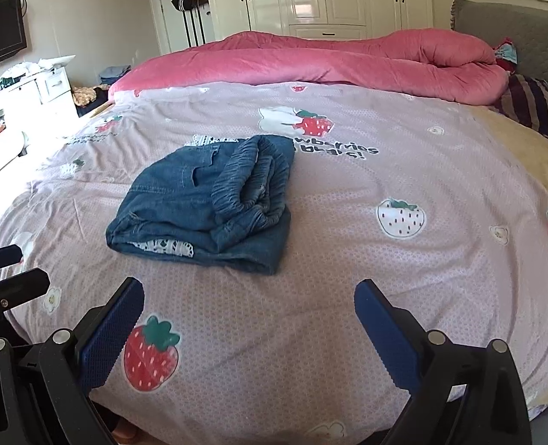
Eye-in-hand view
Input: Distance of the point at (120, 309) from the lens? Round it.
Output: Roughly 8 cm from the viewpoint.
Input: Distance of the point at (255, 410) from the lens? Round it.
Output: Roughly 15 cm from the viewpoint.
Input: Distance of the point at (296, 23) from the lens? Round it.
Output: Roughly 210 cm from the viewpoint.
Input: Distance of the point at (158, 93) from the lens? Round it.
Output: Roughly 74 cm from the viewpoint.
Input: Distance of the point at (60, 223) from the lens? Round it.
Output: Roughly 30 cm from the viewpoint.
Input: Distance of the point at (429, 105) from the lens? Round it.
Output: Roughly 54 cm from the viewpoint.
